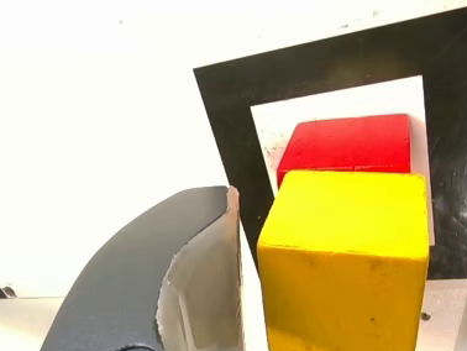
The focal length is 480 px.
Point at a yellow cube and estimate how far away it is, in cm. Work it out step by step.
Pixel: (344, 235)
Edges: (260, 267), (425, 275)
Apparent span = sqrt((425 - 260)^2 + (275 - 267)^2) = 165 px
Actual span ≈ 3.8 cm
Distance = focal length * actual span / apparent span = 480 * 3.8 / 165 = 11.1 cm
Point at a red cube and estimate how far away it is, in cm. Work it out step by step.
Pixel: (363, 143)
Edges: (283, 155), (409, 141)
Apparent span = sqrt((409 - 283)^2 + (155 - 141)^2) = 127 px
Actual span ≈ 4.0 cm
Distance = focal length * actual span / apparent span = 480 * 4.0 / 127 = 15.1 cm
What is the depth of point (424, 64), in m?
0.158
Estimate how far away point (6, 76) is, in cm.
20.5
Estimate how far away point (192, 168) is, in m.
0.206
